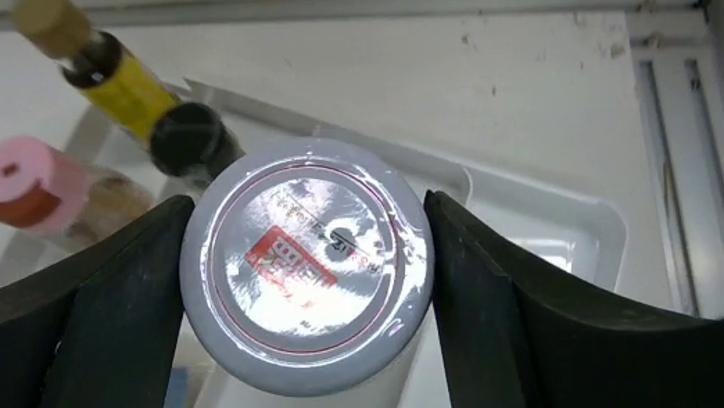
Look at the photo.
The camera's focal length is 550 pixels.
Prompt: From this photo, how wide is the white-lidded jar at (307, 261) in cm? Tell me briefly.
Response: Approximately 5.8 centimeters.

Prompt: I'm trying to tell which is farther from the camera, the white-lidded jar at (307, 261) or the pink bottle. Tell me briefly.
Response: I'd go with the pink bottle.

